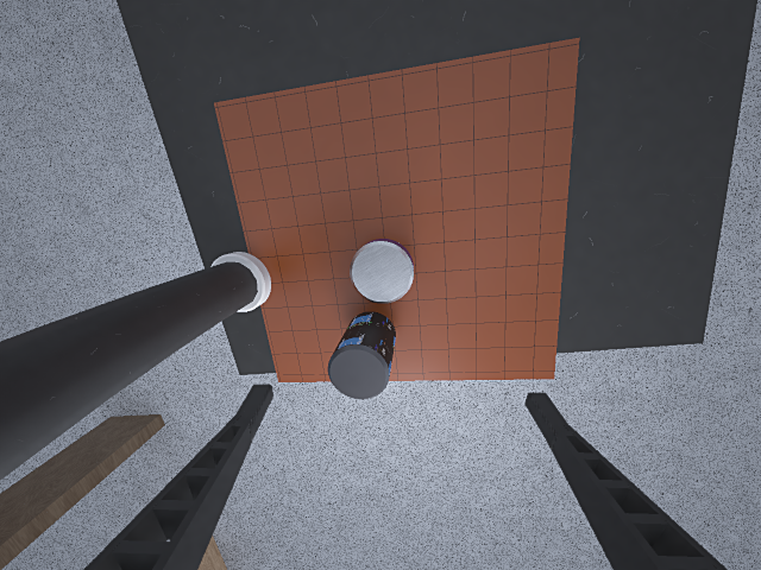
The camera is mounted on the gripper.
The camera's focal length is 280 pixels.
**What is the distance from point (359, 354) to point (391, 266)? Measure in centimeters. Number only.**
11.8

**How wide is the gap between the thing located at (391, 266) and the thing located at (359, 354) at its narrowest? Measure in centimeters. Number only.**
2.5

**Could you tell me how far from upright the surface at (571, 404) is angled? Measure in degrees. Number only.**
90

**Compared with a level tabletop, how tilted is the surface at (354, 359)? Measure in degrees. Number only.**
0

